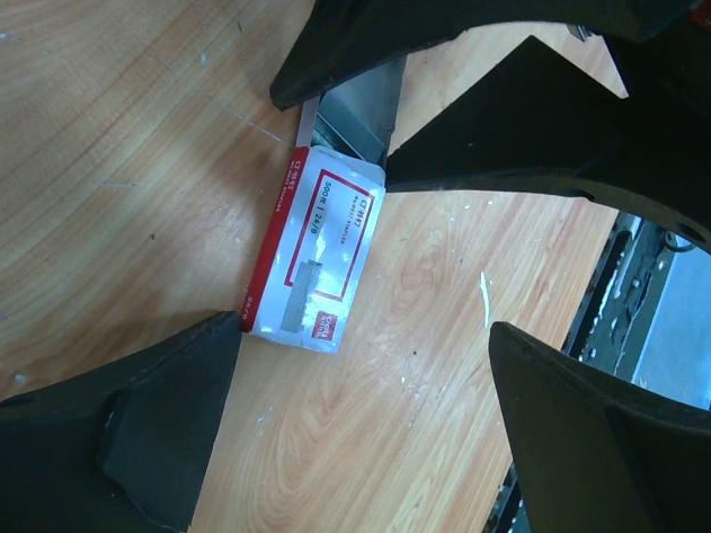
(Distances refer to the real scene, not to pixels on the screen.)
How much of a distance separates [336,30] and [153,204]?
73 mm

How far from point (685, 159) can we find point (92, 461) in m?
0.143

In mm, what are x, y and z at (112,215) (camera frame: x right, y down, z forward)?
(-70, -15, 126)

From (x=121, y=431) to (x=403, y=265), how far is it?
145mm

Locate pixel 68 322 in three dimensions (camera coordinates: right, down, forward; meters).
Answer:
(-0.080, 0.016, 0.122)

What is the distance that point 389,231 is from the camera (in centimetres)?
19.8

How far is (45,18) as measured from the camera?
11.2 cm

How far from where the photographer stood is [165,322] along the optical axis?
13.9 cm

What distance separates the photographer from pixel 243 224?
0.153 metres

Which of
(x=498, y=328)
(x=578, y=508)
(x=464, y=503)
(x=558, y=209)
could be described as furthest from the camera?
(x=558, y=209)

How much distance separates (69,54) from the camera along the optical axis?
0.380ft

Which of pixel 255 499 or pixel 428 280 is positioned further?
pixel 428 280

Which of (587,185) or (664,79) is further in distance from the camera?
(587,185)

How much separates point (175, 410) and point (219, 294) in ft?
0.172

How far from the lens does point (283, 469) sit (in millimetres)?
174

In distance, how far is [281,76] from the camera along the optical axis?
0.140 m

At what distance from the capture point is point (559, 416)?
9.2 centimetres

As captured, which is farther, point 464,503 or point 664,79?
point 464,503

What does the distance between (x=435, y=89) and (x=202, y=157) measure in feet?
0.392

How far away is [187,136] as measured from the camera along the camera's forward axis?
13.7cm

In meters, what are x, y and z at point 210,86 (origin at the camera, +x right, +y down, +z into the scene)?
(-0.046, -0.057, 0.140)

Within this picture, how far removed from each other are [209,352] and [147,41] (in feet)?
0.299

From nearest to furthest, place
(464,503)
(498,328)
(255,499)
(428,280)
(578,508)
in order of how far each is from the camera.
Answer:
(578,508) → (498,328) → (255,499) → (428,280) → (464,503)
